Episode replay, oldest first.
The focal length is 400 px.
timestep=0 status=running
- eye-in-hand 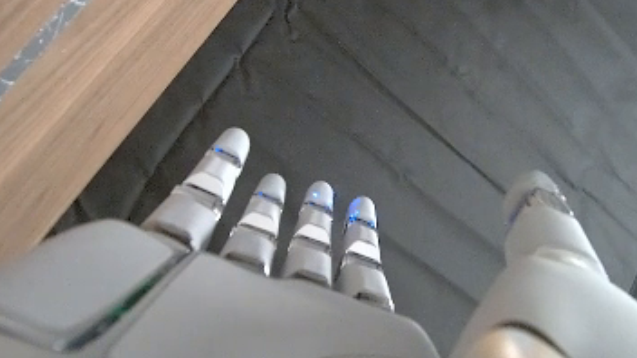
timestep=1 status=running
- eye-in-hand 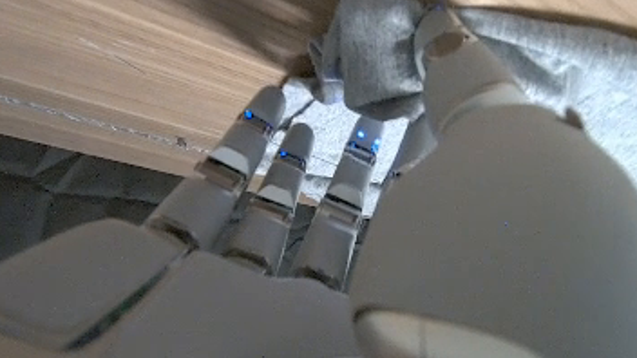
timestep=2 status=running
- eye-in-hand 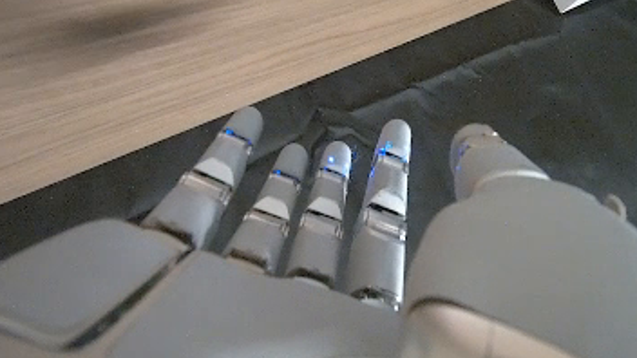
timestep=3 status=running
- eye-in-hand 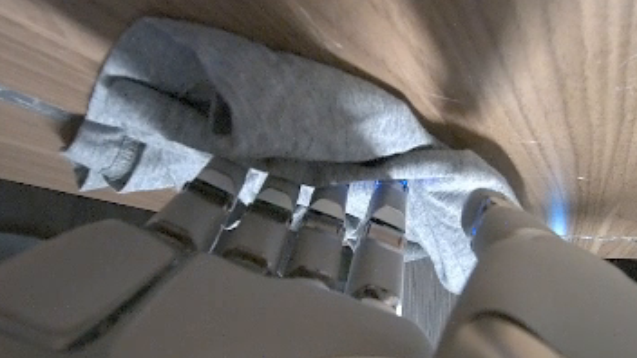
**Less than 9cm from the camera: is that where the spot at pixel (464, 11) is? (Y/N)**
N

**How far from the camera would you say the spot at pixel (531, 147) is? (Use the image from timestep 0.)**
65.7cm

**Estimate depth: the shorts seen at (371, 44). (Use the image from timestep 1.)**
12.7cm

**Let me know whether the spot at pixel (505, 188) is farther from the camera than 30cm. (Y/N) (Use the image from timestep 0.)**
Y

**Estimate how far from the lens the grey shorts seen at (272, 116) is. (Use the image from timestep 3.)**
11.8cm

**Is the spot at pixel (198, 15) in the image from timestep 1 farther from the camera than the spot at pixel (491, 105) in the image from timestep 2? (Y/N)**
N

